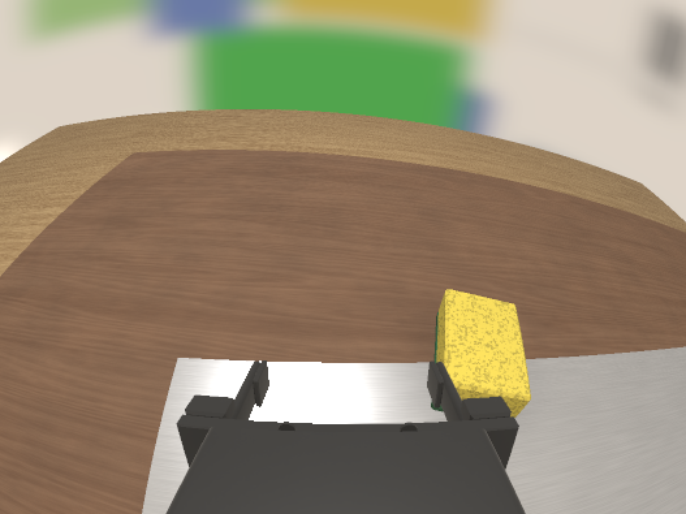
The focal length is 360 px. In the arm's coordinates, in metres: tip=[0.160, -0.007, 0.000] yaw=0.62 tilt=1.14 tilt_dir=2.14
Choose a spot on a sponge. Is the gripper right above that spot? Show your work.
Sponge: at (482, 349)
Spot straight below the gripper: (335, 442)
Gap right in the picture ≈ 0.089 m
Gap up in the picture ≈ 0.051 m
Picture right, in the arm's axes = (cos(yaw), sin(yaw)) = (cos(0.62), sin(0.62)) = (0.814, 0.581)
Picture up, in the arm's axes = (-sin(yaw), cos(yaw)) = (-0.581, 0.814)
Move = gap right × picture right + gap up × picture up = 0.089 × (0.814, 0.581) + 0.051 × (-0.581, 0.814) = (0.043, 0.093) m
New position = tip + move = (0.160, -0.007) + (0.043, 0.093) = (0.203, 0.086) m
Distance to move = √(0.043² + 0.093²) = 0.102 m
Lined up (within 0.02 m)? 0.102 ≥ 0.02, so no
